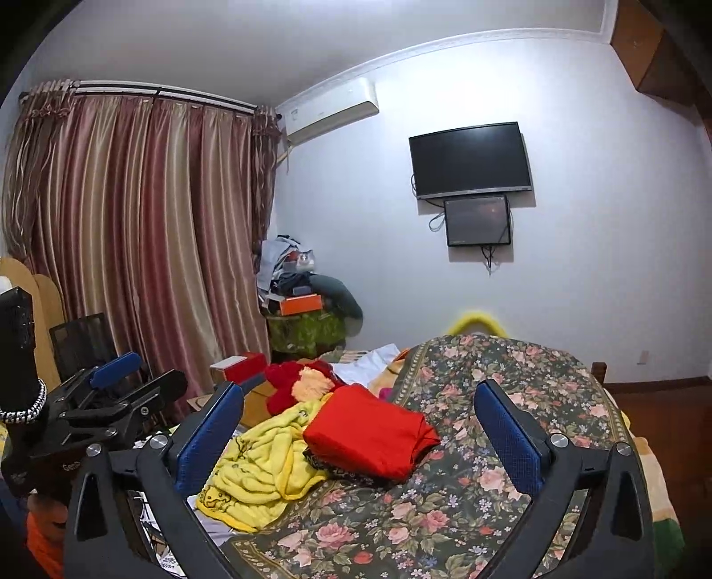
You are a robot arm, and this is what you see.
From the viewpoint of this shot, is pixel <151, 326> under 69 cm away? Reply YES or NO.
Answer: NO.
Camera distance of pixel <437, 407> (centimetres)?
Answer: 69.8 cm.
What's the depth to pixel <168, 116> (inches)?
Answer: 53.1 in.
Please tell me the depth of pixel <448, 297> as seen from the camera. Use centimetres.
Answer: 174.4 cm.
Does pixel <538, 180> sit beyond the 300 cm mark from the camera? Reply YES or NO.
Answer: NO.
